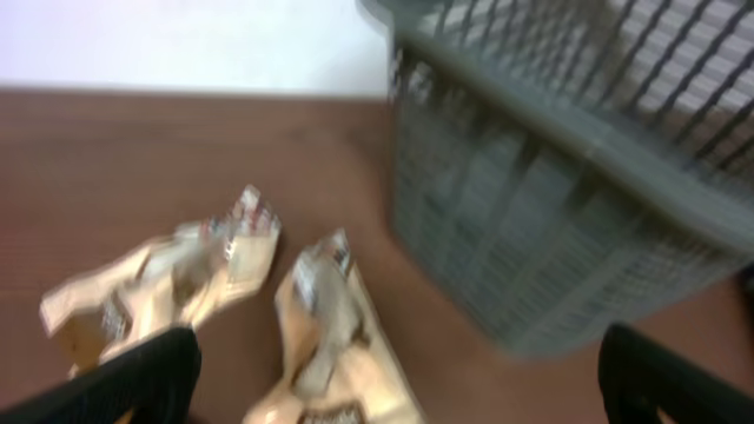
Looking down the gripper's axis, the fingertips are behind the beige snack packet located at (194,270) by 0.235 metres.
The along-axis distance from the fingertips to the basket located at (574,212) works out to 0.113 metres.
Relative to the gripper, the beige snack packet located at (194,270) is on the left.
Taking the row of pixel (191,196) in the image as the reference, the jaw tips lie below it.
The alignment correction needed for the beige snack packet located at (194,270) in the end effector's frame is 0.178 metres to the left and 0.140 metres down.
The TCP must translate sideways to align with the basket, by 0.105 metres to the right.
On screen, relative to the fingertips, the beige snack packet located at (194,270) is higher.
